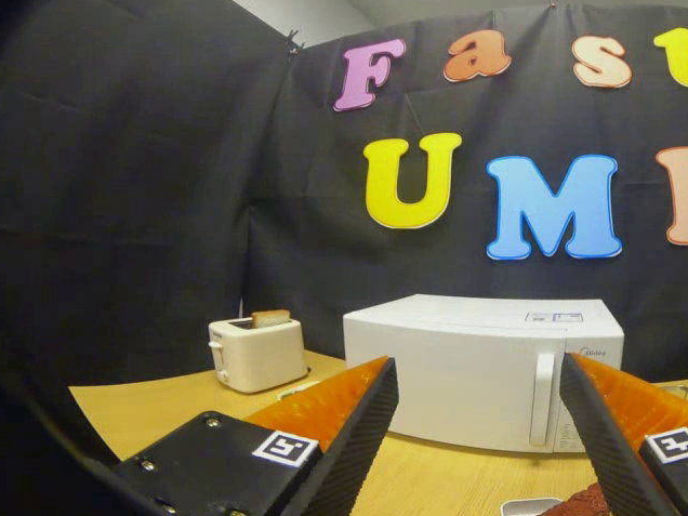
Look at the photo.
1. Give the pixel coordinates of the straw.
not in this picture
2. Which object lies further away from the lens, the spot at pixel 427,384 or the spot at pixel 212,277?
spot at pixel 212,277
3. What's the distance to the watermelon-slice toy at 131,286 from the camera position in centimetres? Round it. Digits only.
can't see any watermelon-slice toy
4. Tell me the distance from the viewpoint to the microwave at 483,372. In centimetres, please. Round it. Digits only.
41
